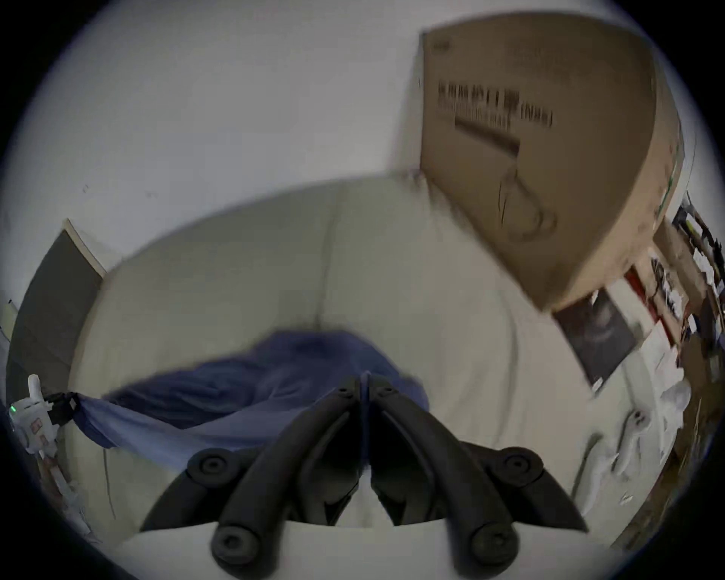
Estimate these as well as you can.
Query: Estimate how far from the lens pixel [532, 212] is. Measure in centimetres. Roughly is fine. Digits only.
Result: 26
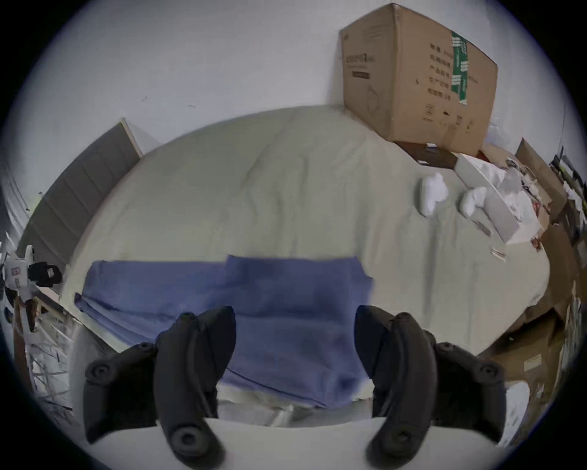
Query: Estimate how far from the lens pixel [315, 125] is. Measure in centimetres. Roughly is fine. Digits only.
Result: 58
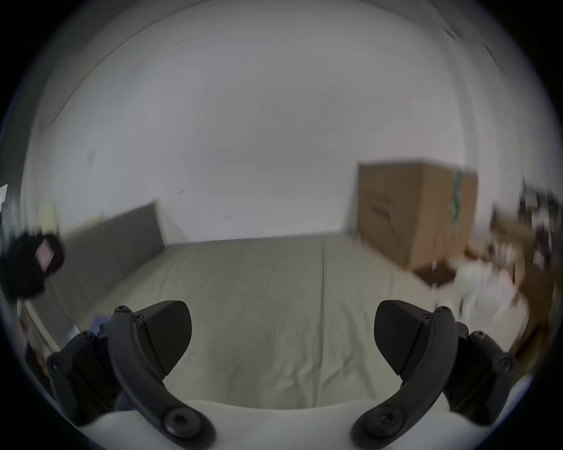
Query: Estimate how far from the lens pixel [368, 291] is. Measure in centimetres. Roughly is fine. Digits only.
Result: 47
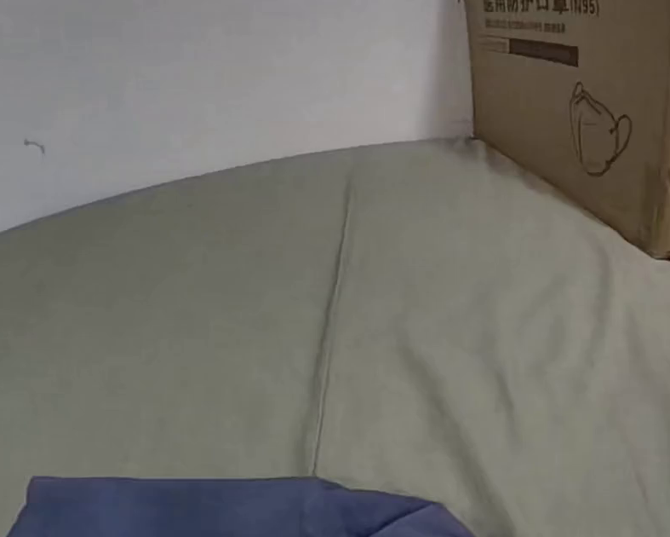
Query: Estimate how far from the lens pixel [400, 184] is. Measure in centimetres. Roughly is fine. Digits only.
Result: 76
